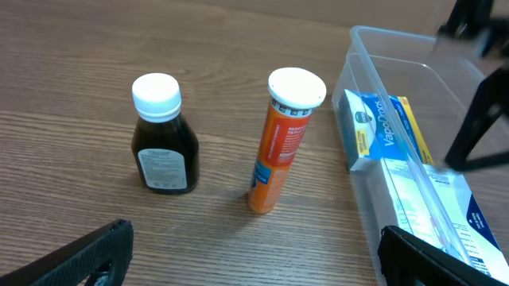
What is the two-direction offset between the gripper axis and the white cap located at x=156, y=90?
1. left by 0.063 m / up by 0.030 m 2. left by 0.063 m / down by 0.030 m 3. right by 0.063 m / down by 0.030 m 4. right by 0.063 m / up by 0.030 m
1
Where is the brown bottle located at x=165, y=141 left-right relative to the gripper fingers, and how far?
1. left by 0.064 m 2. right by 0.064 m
1
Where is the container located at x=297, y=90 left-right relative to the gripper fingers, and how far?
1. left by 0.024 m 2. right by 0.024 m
2
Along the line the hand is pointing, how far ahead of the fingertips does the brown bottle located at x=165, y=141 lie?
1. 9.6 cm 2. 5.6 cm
1
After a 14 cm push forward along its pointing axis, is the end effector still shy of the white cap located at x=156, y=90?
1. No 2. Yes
1
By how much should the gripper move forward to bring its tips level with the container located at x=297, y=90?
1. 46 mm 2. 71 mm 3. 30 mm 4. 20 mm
2
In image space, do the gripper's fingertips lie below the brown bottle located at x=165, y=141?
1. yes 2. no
1
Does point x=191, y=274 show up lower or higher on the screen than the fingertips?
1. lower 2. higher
1
